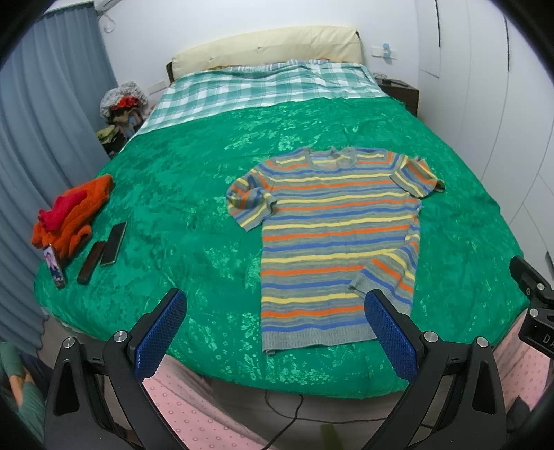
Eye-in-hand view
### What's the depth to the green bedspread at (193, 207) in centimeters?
48.7 cm.

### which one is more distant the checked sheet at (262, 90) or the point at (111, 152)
The point at (111, 152).

